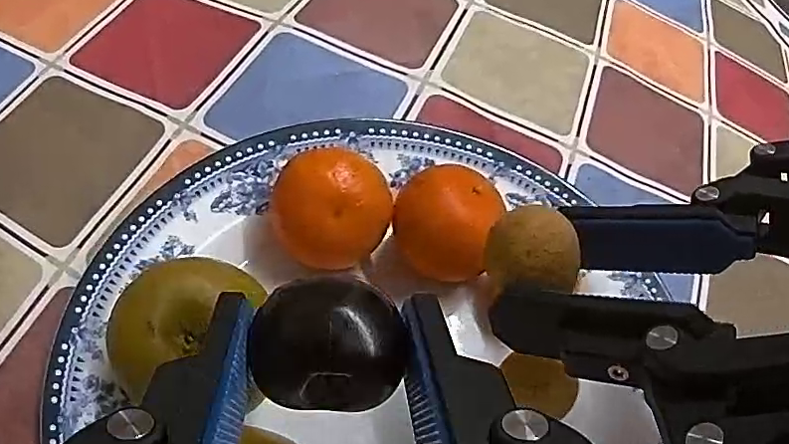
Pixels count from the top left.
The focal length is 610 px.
1. Because of the small brown round fruit at (529, 249), which side of the frame is the safe lane, right or left?
A. left
B. right
A.
2. If your gaze crosses the photo side to side and lands on the small brown round fruit at (529, 249) later than the dark purple plum at (327, 345), which edge is it heading toward, left or right?
A. left
B. right
B.
3. Discarding the one that sits higher in the picture, which of the dark purple plum at (327, 345) or the small brown round fruit at (529, 249) is kept?
A. the small brown round fruit
B. the dark purple plum
B.
4. If this photo were flipped upside down, would the dark purple plum at (327, 345) appear above the small brown round fruit at (529, 249)?
A. yes
B. no
A.
